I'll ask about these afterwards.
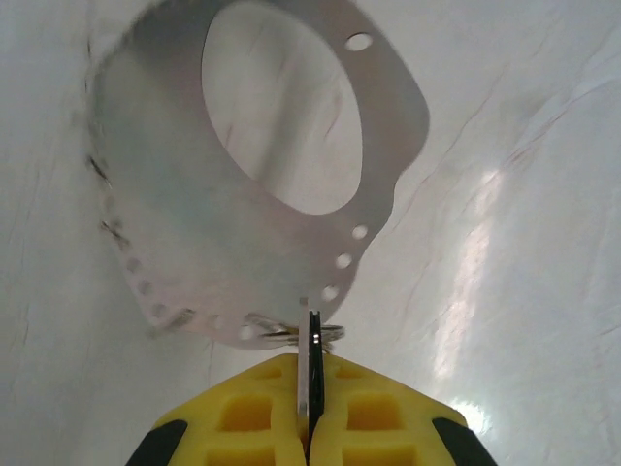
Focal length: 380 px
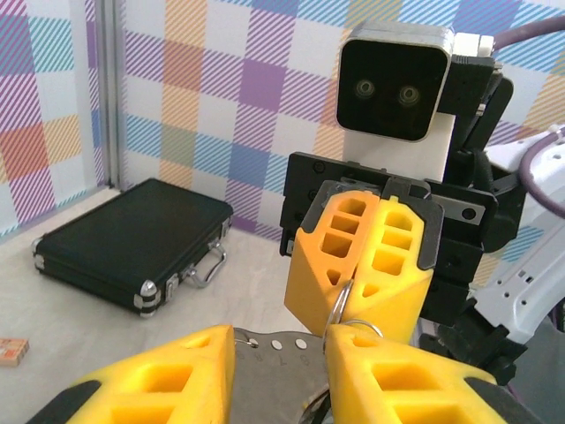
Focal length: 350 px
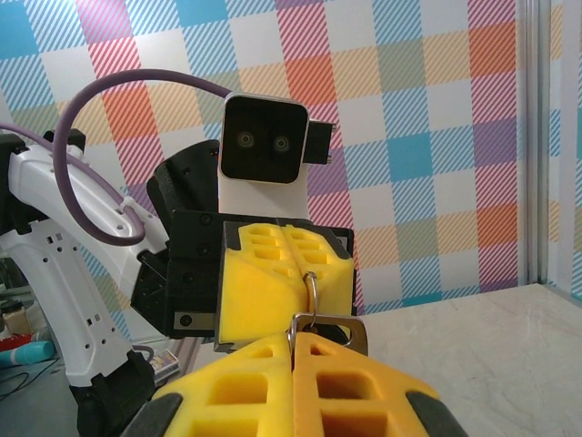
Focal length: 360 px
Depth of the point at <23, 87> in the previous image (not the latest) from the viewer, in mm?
about 592 millimeters
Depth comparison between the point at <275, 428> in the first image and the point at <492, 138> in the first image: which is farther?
the point at <492, 138> in the first image
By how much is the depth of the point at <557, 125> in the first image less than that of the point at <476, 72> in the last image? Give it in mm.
492 millimeters
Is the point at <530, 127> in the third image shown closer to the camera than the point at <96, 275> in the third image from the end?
no
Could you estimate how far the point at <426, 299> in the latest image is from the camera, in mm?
about 795 millimeters
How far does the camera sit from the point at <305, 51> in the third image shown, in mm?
about 659 millimeters
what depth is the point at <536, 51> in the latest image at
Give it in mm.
about 654 millimeters
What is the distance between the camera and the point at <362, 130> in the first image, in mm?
about 182 millimeters
